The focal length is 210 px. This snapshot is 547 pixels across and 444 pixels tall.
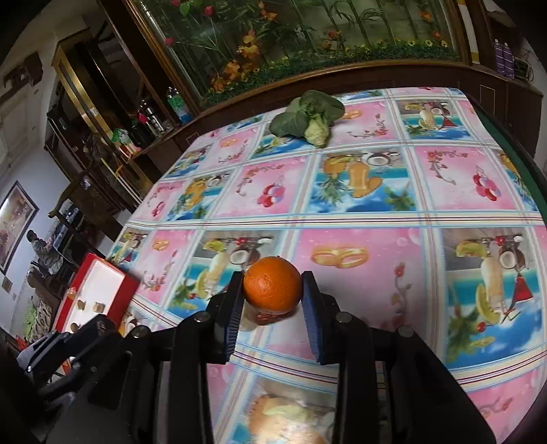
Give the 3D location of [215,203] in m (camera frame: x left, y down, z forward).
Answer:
(0.091, -0.035, 0.336)

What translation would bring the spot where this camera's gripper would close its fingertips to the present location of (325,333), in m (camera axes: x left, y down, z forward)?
(-0.020, 0.005, -0.058)

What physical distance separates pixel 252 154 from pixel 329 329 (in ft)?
1.258

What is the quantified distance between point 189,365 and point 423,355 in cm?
8.0

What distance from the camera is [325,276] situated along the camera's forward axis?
18.0 centimetres

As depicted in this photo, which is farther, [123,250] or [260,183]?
[123,250]

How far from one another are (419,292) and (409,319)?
0.025 metres

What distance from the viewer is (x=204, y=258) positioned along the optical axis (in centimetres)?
26.1

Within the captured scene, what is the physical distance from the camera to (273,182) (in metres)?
0.307

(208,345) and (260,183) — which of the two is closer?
(208,345)

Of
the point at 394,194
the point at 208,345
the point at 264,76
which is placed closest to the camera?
the point at 208,345

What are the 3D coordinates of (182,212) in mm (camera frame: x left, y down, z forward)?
(166, -24, 369)

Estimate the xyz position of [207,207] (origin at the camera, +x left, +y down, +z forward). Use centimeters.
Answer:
(10.6, -2.9, 34.0)

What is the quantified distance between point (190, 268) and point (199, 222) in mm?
85

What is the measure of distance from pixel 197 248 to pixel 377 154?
284 mm

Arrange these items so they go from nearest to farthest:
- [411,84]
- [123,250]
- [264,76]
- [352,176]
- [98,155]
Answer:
[352,176]
[123,250]
[411,84]
[264,76]
[98,155]

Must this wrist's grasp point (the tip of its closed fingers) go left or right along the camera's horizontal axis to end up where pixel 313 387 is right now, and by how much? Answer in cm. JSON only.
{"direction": "right", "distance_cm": 3.0}

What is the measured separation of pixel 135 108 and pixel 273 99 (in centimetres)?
159.4

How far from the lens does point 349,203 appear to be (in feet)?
0.729

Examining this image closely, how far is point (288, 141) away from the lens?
0.380 metres

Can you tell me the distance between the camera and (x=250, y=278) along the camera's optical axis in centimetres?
10.9

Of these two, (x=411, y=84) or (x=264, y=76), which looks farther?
(x=264, y=76)

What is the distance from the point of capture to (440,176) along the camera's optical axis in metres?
0.188

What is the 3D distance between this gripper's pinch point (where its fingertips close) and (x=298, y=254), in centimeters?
8.2

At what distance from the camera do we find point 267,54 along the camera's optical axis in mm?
930

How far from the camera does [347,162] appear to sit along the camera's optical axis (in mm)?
270

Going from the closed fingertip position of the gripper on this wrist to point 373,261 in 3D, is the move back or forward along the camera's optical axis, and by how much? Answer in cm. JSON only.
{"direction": "forward", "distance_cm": 4.0}
